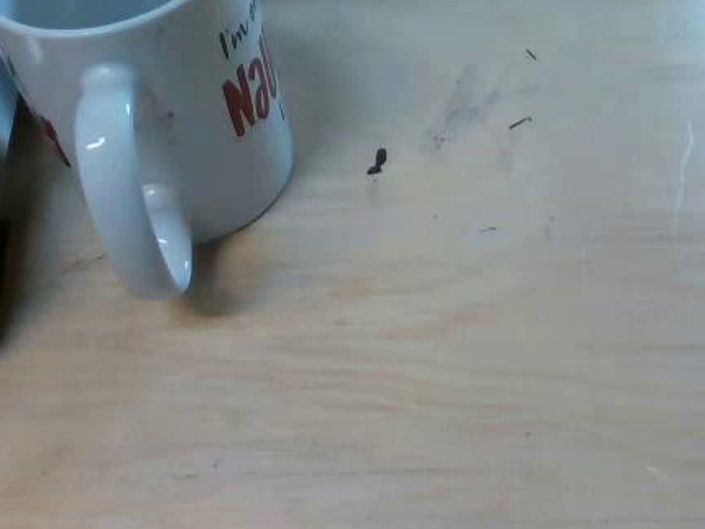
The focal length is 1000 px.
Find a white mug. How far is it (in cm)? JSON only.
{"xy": [138, 61], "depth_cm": 28.9}
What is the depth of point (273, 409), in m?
0.323
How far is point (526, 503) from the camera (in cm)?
29.9
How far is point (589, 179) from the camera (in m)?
0.365
